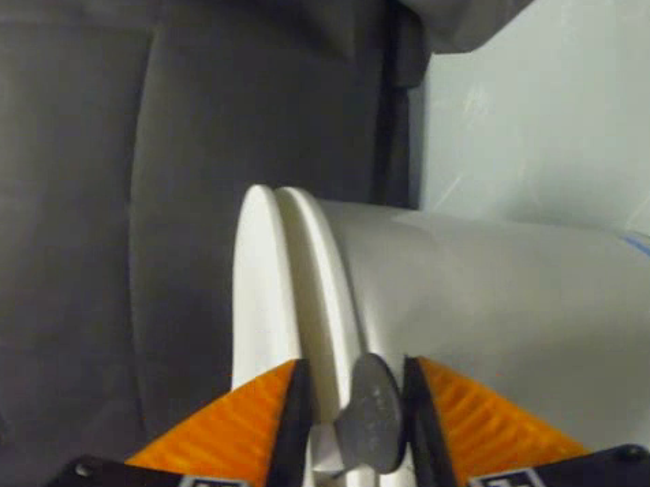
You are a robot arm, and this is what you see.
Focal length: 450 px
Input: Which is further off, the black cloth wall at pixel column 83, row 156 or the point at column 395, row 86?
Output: point at column 395, row 86
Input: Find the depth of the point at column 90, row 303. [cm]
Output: 67.8
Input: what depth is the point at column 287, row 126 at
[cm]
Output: 69.2
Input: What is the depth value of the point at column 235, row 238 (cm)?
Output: 71.4
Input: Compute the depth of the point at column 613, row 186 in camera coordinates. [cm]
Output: 36.5
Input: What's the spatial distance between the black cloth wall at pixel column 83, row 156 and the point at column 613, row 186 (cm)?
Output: 70.3
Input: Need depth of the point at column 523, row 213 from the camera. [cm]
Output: 50.5
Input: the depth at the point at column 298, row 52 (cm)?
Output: 66.7
